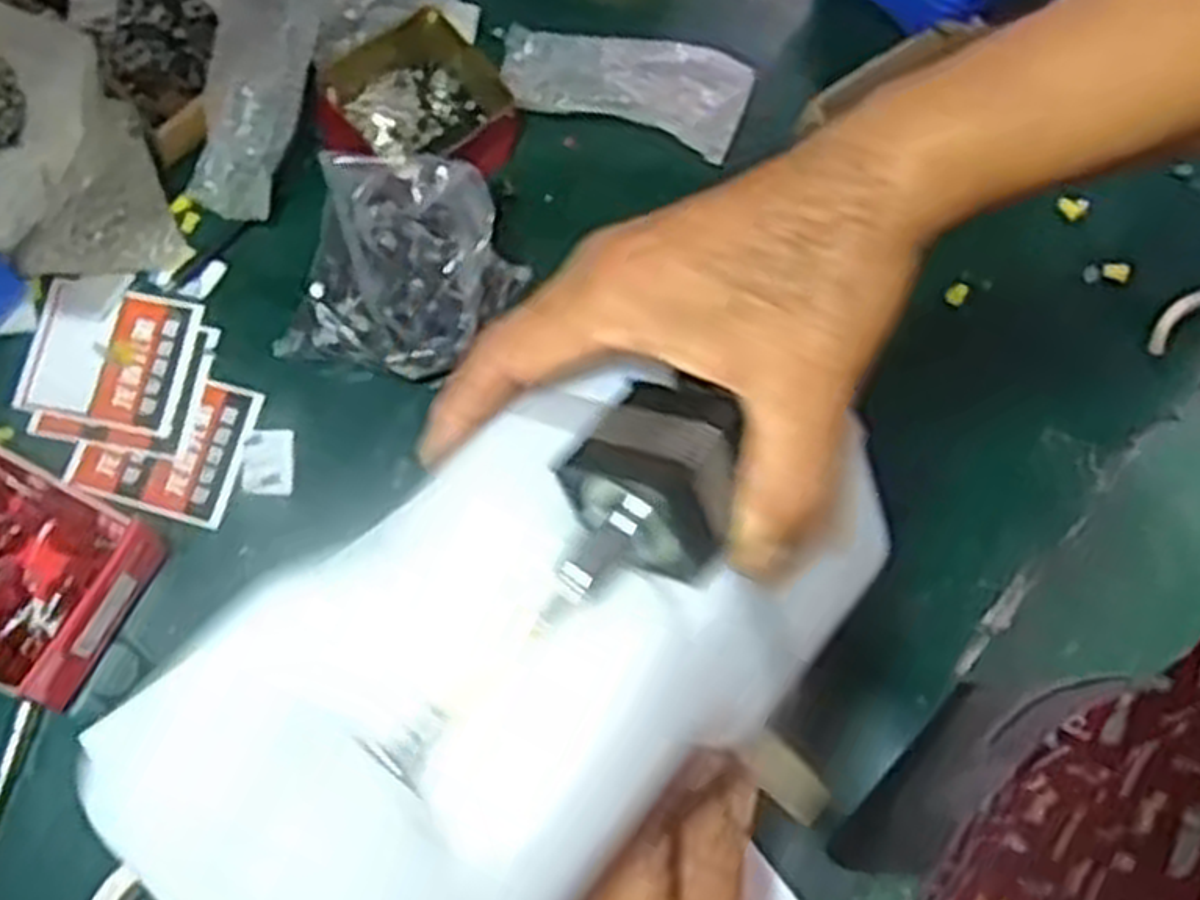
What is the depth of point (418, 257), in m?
0.682
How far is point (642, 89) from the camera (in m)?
0.796
